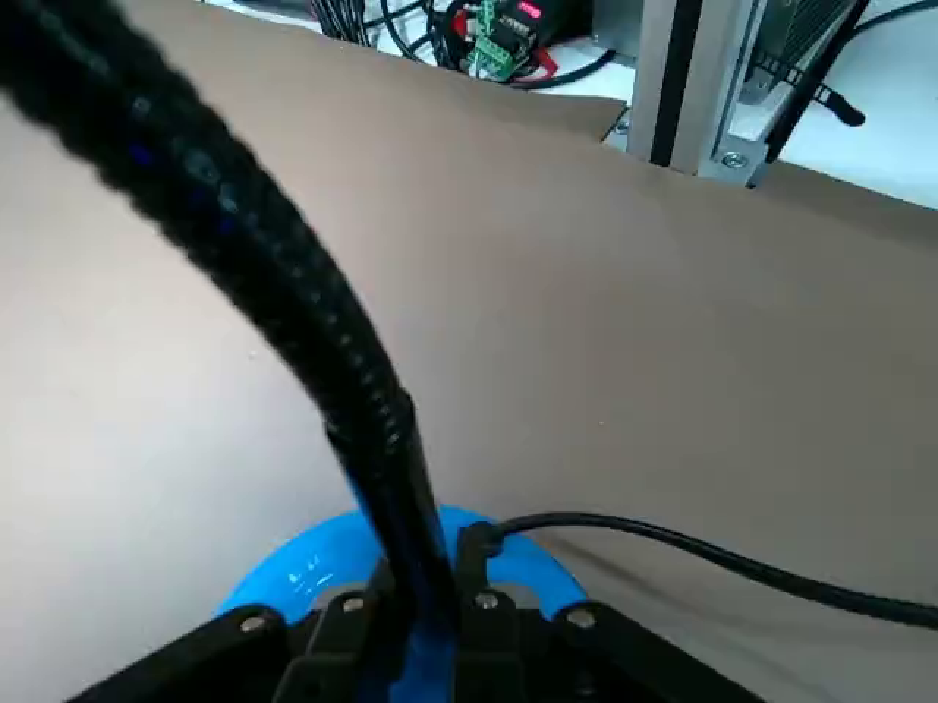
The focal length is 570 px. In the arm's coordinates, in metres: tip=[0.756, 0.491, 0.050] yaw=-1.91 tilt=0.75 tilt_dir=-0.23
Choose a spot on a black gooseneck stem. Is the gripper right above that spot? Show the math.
Black gooseneck stem: pixel (279, 279)
Going straight down, the gripper lands at: (439, 552)
Offset right in the picture ≈ 0.004 m
Offset up in the picture ≈ -0.010 m (as if seen from straight overhead; perspective puts the point's pixel above the landing spot)
Picture right, in the arm's axes = (cos(yaw), sin(yaw)) = (cos(-1.91), sin(-1.91)) = (-0.333, -0.943)
Picture up, in the arm's axes = (-sin(yaw), cos(yaw)) = (0.943, -0.333)
Move = offset right · picture right + offset up · picture up = 0.004 · (-0.333, -0.943) + (-0.010) · (0.943, -0.333) = (-0.011, 0.000) m
Target = tip + move = (0.756, 0.491) + (-0.011, 0.000) = (0.745, 0.491) m
Length of the move = √((-0.011)² + 0.000²) = 0.011 m
Lined up (within 0.02 m)? 0.011 < 0.02, so yes
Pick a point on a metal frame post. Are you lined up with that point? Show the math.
Metal frame post: pixel (688, 73)
Going straight down, the gripper lands at: (439, 552)
Offset right in the picture ≈ 0.104 m
Offset up in the picture ≈ 0.185 m
Picture right, in the arm's axes = (cos(yaw), sin(yaw)) = (cos(-1.91), sin(-1.91)) = (-0.333, -0.943)
Picture up, in the arm's axes = (-sin(yaw), cos(yaw)) = (0.943, -0.333)
Move = offset right · picture right + offset up · picture up = 0.104 · (-0.333, -0.943) + 0.185 · (0.943, -0.333) = (0.140, -0.160) m
Target = tip + move = (0.756, 0.491) + (0.140, -0.160) = (0.896, 0.331) m
Length of the move = √(0.140² + (-0.160)²) = 0.213 m
Lined up (within 0.02 m)? 0.213 ≥ 0.02, so no
